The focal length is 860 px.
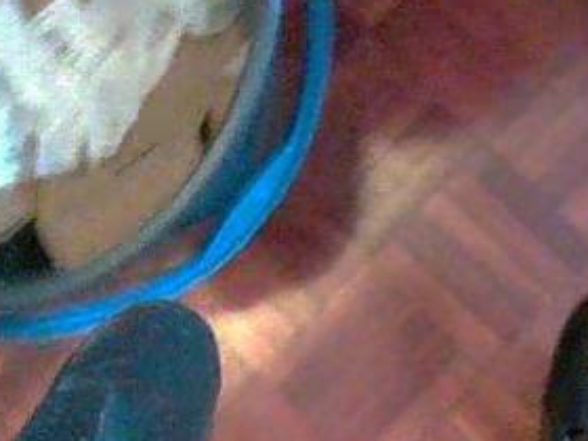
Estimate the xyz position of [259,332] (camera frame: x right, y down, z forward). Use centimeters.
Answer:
(-2.7, 8.7, 64.8)

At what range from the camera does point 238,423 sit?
643 mm

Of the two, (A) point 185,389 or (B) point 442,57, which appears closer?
(A) point 185,389

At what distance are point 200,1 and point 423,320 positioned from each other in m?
0.286

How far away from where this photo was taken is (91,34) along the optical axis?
20.35 inches

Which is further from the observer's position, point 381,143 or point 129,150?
point 381,143

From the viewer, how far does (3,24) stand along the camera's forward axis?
0.521m

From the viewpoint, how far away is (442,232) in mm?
634

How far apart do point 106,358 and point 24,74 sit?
0.471 m

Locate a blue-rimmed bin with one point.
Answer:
(240, 204)

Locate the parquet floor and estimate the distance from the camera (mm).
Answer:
(437, 227), 635 mm

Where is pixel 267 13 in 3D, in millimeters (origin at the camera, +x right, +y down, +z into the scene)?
(-10, -83, 356)

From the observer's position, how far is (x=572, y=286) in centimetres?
61.8

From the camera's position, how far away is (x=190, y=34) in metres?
0.490

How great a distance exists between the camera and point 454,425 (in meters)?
0.622

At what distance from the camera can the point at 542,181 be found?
0.626 meters

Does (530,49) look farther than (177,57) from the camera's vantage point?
Yes

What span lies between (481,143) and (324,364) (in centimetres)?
20.5

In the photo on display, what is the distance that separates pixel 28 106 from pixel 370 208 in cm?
25.2
